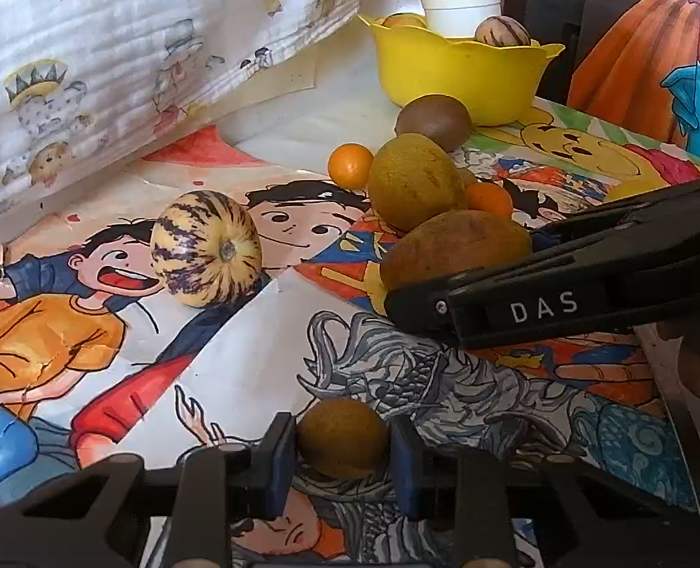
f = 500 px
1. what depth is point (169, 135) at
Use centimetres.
Depth: 32.5 centimetres.
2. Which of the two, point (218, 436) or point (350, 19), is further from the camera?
That would be point (350, 19).
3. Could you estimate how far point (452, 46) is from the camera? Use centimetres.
I'd say 40.3 centimetres.
